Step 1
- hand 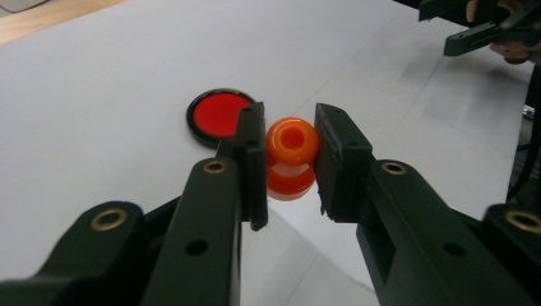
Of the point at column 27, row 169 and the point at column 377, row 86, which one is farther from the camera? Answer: It would be the point at column 377, row 86.
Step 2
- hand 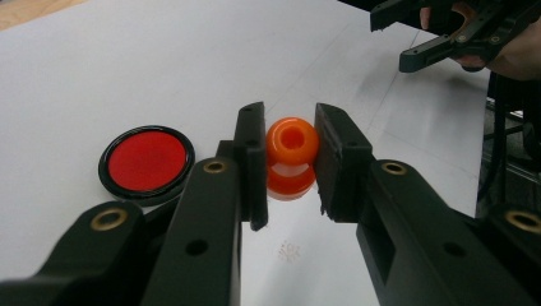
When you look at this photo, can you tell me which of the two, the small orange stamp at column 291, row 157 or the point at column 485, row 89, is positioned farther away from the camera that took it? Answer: It's the point at column 485, row 89.
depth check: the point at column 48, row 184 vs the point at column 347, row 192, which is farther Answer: The point at column 48, row 184, it's more distant.
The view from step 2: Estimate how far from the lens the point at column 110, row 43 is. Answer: I'd say 311 mm.
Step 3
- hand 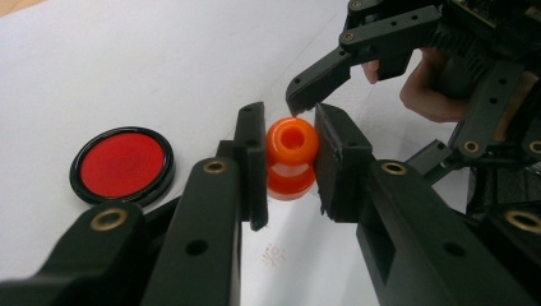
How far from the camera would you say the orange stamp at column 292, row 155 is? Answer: Approximately 103 mm.
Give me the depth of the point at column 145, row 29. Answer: I'd say 323 mm.
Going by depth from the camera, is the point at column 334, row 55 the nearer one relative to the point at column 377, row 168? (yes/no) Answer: no
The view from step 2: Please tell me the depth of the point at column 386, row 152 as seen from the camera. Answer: Maybe 257 mm.
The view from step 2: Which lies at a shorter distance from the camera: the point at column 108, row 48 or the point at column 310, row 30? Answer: the point at column 108, row 48
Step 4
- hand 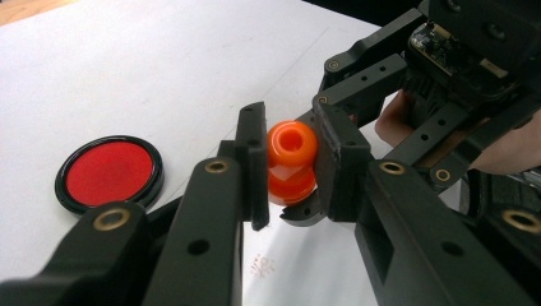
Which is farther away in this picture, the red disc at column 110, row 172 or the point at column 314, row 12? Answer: The point at column 314, row 12 is farther.
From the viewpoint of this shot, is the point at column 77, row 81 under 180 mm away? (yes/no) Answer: no
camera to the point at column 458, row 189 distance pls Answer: Close to 236 mm.
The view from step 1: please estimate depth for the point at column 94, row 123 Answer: Somewhere near 243 mm.
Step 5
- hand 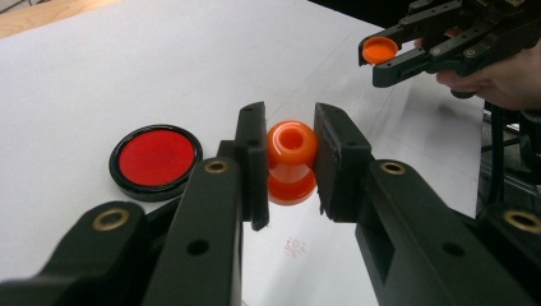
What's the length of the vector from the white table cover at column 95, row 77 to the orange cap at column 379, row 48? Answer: Approximately 276 mm.
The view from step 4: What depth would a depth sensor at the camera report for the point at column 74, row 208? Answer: 171 mm, roughly.
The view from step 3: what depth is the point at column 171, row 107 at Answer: The point at column 171, row 107 sits about 250 mm away.
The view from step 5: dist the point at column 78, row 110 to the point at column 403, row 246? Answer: Approximately 284 mm.
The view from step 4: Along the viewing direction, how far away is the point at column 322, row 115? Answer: About 99 mm.
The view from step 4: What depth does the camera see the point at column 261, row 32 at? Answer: I'd estimate 372 mm.
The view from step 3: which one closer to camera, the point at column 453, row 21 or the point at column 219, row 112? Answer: It looks like the point at column 453, row 21 is nearer.
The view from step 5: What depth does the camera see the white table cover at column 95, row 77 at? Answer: Roughly 283 mm from the viewpoint.
